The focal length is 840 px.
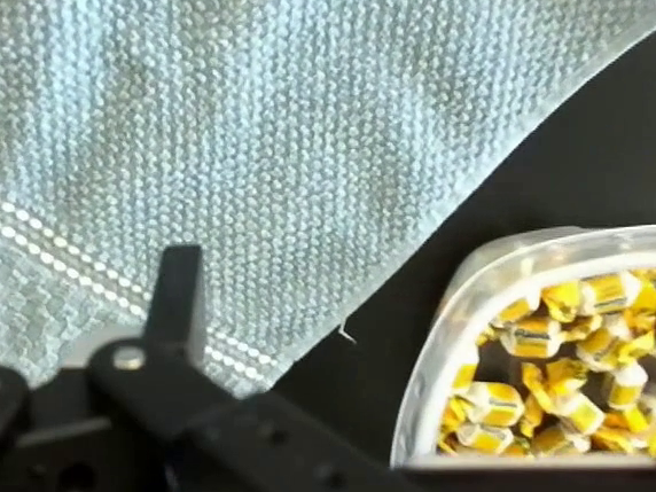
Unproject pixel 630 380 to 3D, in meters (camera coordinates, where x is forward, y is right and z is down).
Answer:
(0.372, 0.129, 0.057)

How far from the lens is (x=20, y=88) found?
274 mm

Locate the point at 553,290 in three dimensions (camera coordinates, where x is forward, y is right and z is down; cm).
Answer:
(34.8, 9.1, 1.8)

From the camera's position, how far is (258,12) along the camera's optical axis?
278 mm

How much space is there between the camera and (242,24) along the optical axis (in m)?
0.279

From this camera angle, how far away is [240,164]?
0.305m

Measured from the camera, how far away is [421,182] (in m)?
0.322

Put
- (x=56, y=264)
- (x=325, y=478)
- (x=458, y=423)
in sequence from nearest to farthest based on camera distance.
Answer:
1. (x=325, y=478)
2. (x=56, y=264)
3. (x=458, y=423)

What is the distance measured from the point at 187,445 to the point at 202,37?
0.209 meters

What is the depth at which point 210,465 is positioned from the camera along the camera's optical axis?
9.1 cm

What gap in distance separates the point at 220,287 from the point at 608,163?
16.0 cm

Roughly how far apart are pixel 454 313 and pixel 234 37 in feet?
0.451

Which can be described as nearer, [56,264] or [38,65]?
[38,65]

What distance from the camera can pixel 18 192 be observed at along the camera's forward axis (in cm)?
29.1

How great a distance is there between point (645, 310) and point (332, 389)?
0.133 metres

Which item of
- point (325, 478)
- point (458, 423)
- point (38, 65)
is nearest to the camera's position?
point (325, 478)

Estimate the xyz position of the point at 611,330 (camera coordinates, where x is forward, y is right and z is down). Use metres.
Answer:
(0.358, 0.117, 0.035)

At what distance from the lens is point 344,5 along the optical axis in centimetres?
28.5

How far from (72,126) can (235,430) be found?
0.216 metres

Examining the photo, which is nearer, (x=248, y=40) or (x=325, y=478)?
(x=325, y=478)

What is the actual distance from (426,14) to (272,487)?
0.235 metres

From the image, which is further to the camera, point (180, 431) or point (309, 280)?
point (309, 280)

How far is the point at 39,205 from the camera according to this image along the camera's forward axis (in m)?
0.295
